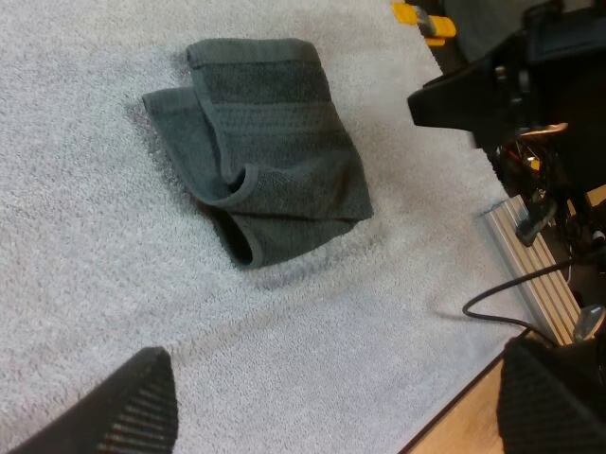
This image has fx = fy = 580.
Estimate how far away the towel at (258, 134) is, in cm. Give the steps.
Physical size ≈ 17.7 cm
Opposite edges: (211, 39), (314, 248)
Size in pixels = √((314 - 211)² + (248 - 39)²) = 233 px
Distance from the camera = focal length × physical size / size in pixels = 580 × 17.7 / 233 = 44.1 cm
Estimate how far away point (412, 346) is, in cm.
48.2
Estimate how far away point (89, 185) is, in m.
0.355
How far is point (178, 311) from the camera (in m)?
0.361
